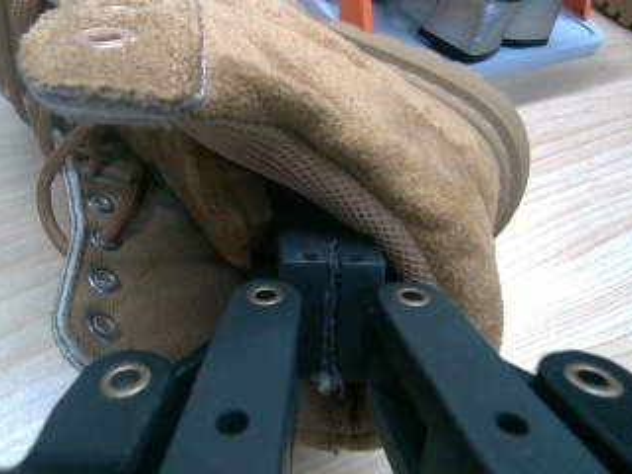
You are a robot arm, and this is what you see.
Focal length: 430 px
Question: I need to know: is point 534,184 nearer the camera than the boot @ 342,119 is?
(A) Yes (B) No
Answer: (B) No

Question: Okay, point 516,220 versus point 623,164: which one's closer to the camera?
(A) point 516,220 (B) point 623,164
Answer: (A) point 516,220

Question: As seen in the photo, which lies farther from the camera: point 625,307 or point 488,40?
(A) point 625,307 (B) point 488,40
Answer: (B) point 488,40

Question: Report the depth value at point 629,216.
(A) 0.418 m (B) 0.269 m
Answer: (B) 0.269 m

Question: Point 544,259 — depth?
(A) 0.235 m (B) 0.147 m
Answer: (A) 0.235 m

